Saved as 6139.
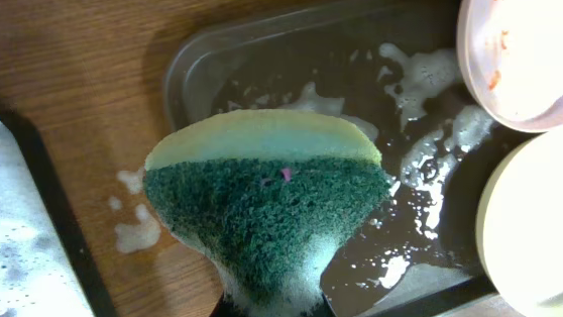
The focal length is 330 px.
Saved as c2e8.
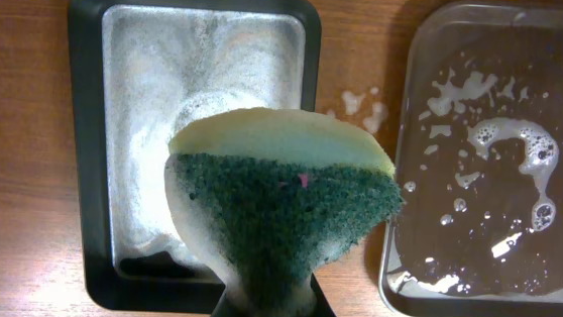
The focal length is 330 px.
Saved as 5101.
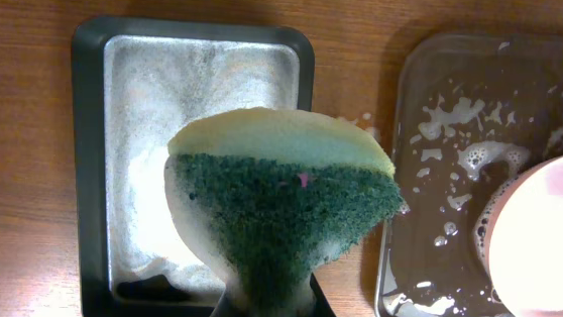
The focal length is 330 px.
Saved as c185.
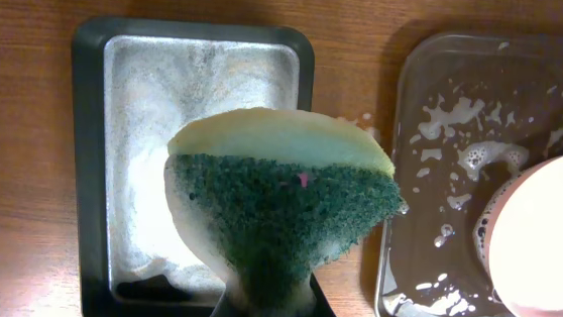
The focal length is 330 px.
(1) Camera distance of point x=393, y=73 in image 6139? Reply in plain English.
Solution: It's roughly 27.4 centimetres from the lens.
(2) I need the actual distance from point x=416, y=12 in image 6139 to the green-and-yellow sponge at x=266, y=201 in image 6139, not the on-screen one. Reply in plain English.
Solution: Around 26.1 centimetres.
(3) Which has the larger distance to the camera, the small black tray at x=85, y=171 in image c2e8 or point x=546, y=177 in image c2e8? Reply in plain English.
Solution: I think point x=546, y=177 in image c2e8.
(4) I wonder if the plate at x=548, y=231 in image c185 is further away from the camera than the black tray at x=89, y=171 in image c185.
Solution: yes
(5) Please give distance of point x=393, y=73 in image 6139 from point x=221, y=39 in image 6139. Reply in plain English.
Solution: Around 14.4 centimetres, point to point.
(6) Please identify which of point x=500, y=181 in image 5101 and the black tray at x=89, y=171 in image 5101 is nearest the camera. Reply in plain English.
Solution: I'd say the black tray at x=89, y=171 in image 5101.
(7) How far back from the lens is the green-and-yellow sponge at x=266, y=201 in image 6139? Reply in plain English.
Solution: Its depth is about 7.2 centimetres.
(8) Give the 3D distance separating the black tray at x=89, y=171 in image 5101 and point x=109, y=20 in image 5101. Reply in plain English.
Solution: Around 12.5 centimetres, point to point.
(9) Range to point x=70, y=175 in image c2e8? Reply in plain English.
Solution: It's 30.3 centimetres away.
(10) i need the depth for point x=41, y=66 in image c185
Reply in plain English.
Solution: Its depth is about 28.5 centimetres.
